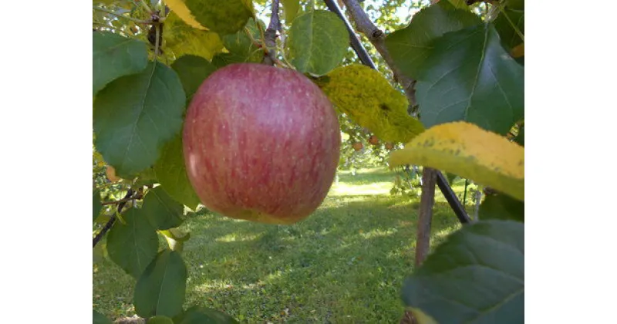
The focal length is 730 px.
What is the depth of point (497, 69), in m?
0.371
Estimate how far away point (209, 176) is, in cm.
36.7
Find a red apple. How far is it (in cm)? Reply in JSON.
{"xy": [261, 143], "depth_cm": 35.6}
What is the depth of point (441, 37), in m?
0.397
